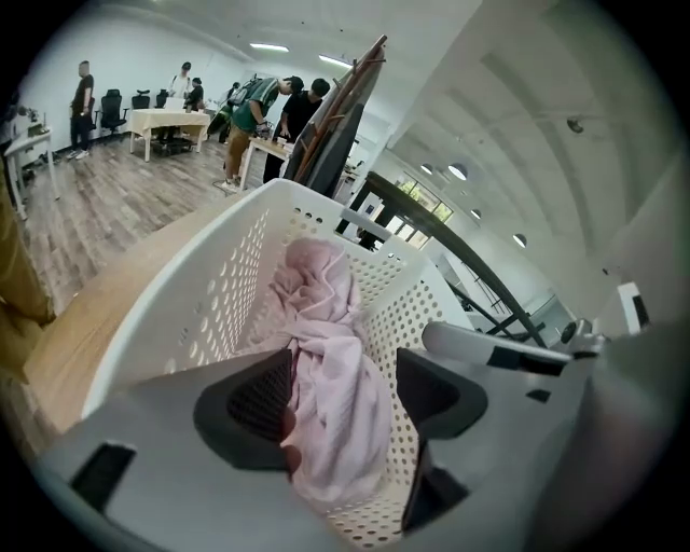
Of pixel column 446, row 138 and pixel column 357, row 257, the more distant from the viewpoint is pixel column 446, row 138.
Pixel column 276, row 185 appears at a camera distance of 153 mm.
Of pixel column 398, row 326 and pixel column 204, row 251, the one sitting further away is pixel column 398, row 326.
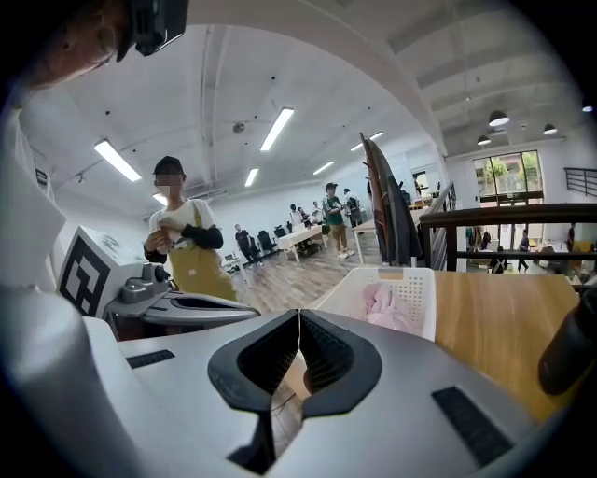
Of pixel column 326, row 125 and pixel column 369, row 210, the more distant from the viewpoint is pixel column 369, row 210.
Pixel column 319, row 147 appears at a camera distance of 4660 mm.
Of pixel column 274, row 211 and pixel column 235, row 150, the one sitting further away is pixel column 274, row 211.
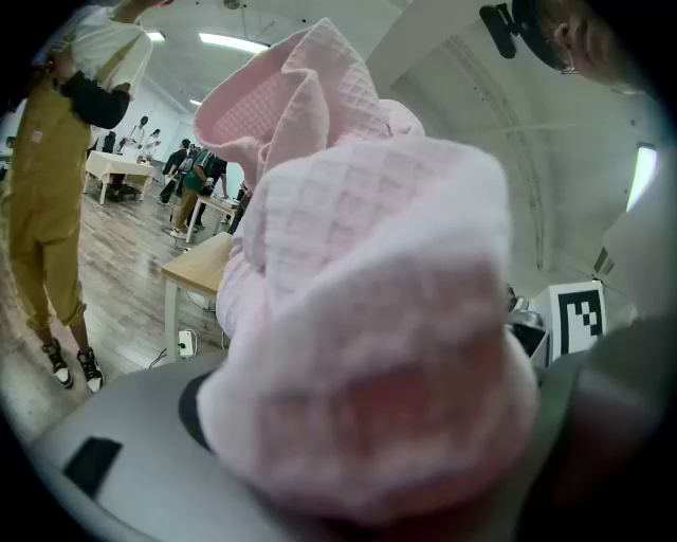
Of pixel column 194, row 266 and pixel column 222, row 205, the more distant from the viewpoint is pixel column 222, row 205.
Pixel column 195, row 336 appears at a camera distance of 899 mm.
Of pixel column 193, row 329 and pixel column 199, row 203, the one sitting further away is pixel column 199, row 203.
